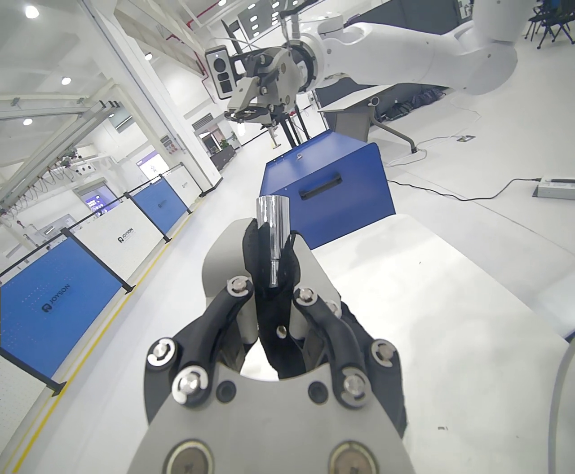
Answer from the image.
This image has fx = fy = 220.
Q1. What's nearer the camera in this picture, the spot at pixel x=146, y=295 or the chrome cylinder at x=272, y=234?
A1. I'd say the chrome cylinder at x=272, y=234.

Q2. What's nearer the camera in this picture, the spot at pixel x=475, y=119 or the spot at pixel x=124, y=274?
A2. I'd say the spot at pixel x=475, y=119.

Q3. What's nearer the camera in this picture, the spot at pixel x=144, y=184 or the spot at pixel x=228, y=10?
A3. I'd say the spot at pixel x=144, y=184.

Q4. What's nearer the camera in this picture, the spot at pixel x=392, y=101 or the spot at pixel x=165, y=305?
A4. I'd say the spot at pixel x=165, y=305.

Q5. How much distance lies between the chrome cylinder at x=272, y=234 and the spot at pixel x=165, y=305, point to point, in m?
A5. About 2.5 m apart.

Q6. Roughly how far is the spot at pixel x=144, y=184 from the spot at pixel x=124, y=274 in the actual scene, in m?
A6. Just about 2.1 m.

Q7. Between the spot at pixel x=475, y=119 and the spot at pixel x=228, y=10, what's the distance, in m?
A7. Around 7.5 m.

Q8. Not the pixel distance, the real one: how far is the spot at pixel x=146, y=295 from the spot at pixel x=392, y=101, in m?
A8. I'd say 4.9 m.

